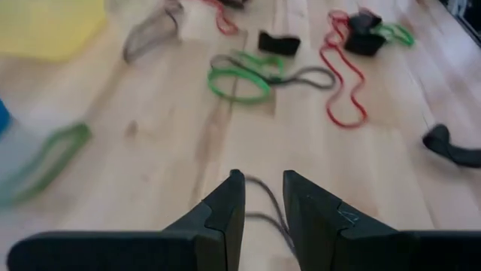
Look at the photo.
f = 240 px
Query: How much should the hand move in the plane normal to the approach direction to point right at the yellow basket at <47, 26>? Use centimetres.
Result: Left by 19.6 cm; up by 7.6 cm.
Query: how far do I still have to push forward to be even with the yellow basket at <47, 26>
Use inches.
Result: 6.1 in.
